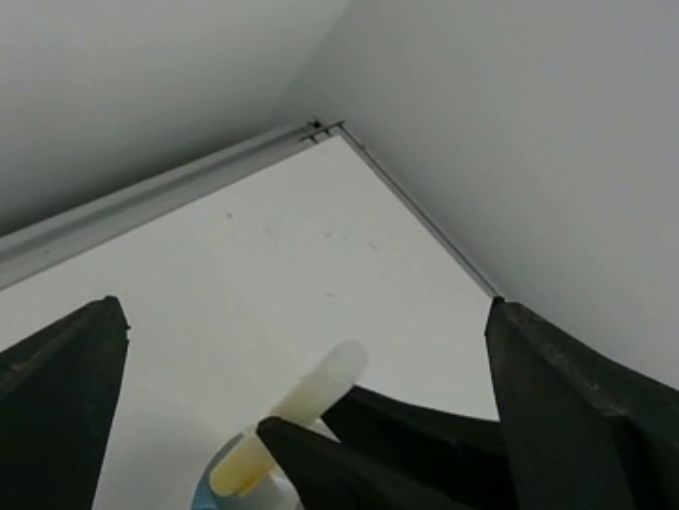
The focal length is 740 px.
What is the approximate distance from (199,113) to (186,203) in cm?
18.3

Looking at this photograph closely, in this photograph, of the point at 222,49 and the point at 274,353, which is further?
the point at 222,49

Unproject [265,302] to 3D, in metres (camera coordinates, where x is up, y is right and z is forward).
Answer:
(-0.038, -0.059, 0.586)

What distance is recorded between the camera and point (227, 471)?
31.6 centimetres

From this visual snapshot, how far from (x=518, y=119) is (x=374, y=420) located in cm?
54.3

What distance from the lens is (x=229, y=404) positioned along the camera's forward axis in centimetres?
51.1

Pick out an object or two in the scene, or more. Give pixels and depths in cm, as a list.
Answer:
- yellow marker (295,417): 28.1 cm

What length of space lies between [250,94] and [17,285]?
1.343 feet

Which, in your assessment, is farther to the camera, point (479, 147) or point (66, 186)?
point (479, 147)

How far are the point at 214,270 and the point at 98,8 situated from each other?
0.209 meters

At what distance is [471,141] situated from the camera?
0.796 meters

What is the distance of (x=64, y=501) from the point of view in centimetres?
11.9

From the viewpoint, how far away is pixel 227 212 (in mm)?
622

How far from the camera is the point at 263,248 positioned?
0.621 meters

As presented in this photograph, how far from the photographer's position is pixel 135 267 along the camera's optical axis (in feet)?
1.753

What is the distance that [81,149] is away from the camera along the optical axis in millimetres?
626

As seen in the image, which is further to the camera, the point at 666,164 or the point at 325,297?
the point at 666,164

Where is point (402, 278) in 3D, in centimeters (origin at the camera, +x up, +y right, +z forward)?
(-2.2, 6.0, 70.6)
